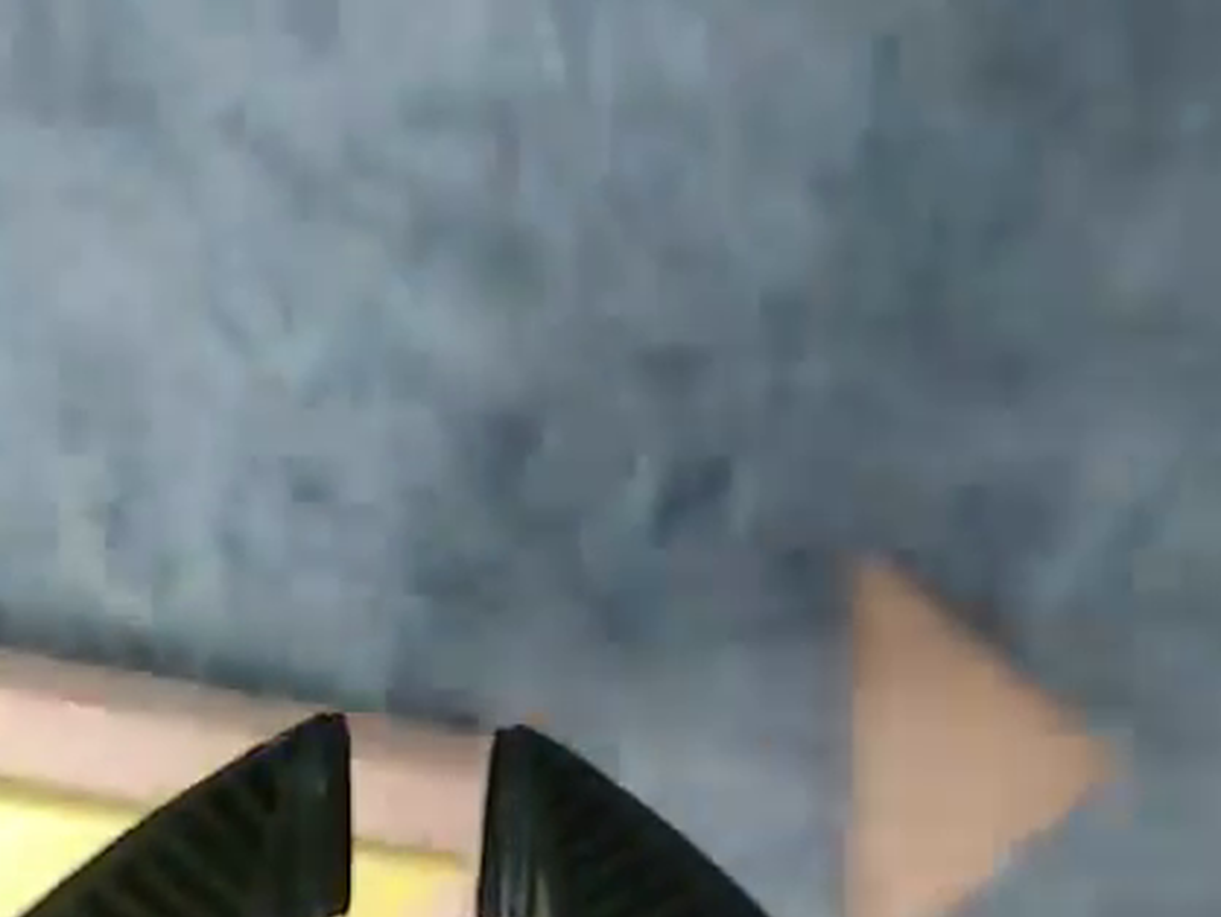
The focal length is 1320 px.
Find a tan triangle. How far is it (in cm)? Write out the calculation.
Pixel: (974, 760)
Edge pixels: (853, 766), (1104, 772)
Apparent size = √((1104 − 853)² + (772 − 766)²) = 251 px
Real size ≈ 2.6 cm
Depth = focal length × real size / apparent size = 1320 × 2.6 / 251 = 13.7 cm
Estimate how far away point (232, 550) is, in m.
0.134
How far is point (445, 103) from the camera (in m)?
0.120
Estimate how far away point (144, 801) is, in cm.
13.6
